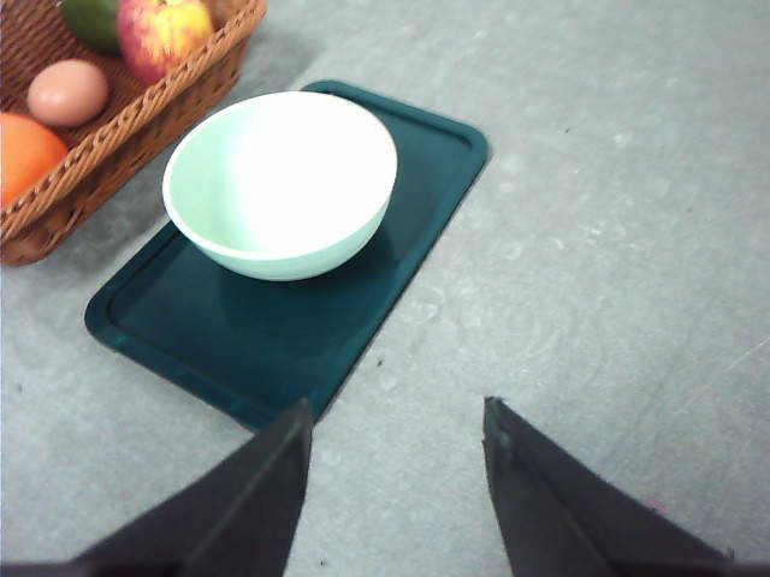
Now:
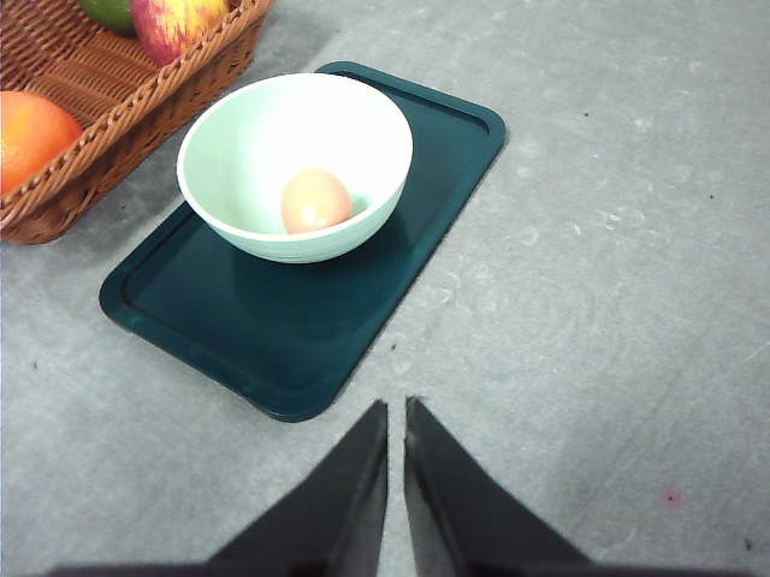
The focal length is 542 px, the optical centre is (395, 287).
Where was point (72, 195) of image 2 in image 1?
[58, 216]
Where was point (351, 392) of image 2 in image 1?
[338, 409]
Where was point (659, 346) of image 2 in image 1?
[641, 358]
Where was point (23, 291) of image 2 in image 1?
[8, 312]
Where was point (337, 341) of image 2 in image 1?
[323, 358]
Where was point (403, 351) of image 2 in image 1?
[390, 367]
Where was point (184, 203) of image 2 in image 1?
[170, 223]
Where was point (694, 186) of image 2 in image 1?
[673, 200]
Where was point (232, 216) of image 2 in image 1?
[218, 235]
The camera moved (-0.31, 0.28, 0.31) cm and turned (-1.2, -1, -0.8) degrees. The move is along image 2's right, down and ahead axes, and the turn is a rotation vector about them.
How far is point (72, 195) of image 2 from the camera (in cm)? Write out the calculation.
In image 1: (58, 216)
Lens distortion: small
With the camera's turn undone = (58, 216) rotated by (1.2, 1, 0.8) degrees = (71, 201)
Disparity in y = 201 − 195 = 6 px, too small to triangulate
Estimated depth ≈ 34.5 cm
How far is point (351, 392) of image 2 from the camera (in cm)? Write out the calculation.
In image 1: (338, 409)
Lens distortion: small
With the camera's turn undone = (338, 409) rotated by (1.2, 1, 0.8) degrees = (346, 396)
Disparity in x = 346 − 351 = -5 px, too small to triangulate
Estimated depth ≈ 29.9 cm
